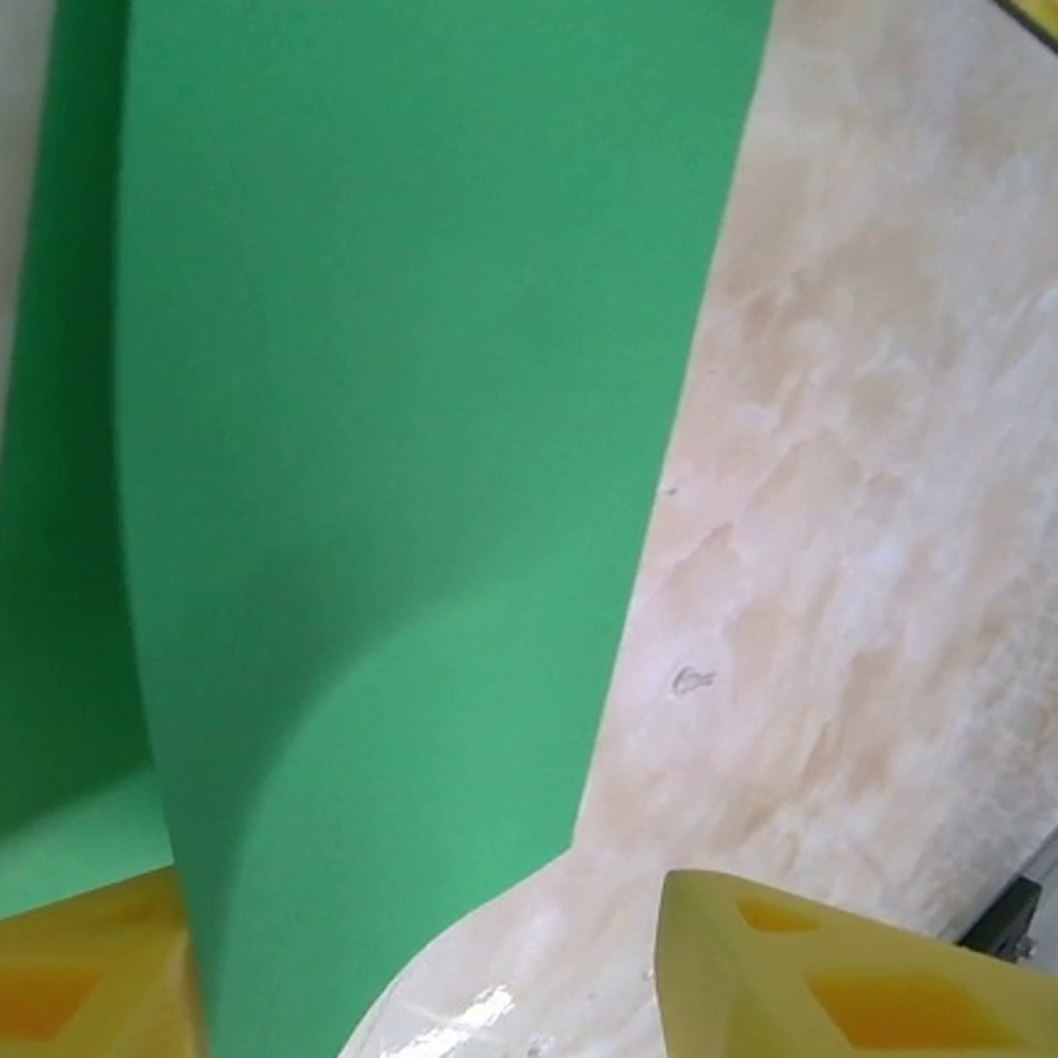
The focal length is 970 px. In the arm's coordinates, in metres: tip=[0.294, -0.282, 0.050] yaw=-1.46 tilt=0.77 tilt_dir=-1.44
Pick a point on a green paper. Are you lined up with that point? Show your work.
Green paper: pixel (425, 183)
Spot straight below the gripper: (290, 777)
Gap right in the image ~ 0.023 m
Gap up in the image ~ 0.063 m
Image right, in the arm's axes = (cos(yaw), sin(yaw)) = (cos(-1.46), sin(-1.46)) = (0.111, -0.994)
Image up, in the arm's axes = (-sin(yaw), cos(yaw)) = (0.994, 0.111)
Move = gap right * image right + gap up * image up = 0.023 * (0.111, -0.994) + 0.063 * (0.994, 0.111) = (0.065, -0.016) m
Target = tip + move = (0.294, -0.282) + (0.065, -0.016) = (0.359, -0.298) m
Length of the move = sqrt(0.065**2 + (-0.016)**2) = 0.067 m
Lined up (within 0.02 m)? 0.067 >= 0.02, so no
